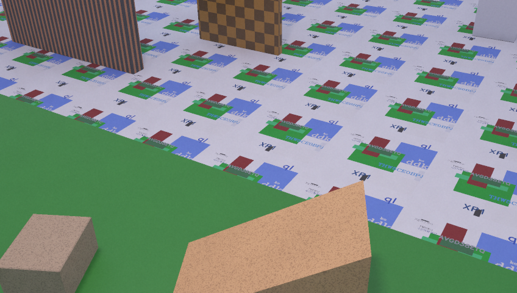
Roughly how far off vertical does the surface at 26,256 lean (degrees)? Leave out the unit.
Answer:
90
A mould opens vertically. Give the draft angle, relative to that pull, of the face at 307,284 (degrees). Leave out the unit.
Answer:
0
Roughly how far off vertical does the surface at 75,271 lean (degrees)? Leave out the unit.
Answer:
0
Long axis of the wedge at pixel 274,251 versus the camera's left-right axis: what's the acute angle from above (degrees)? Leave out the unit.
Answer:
6
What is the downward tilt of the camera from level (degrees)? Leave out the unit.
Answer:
32
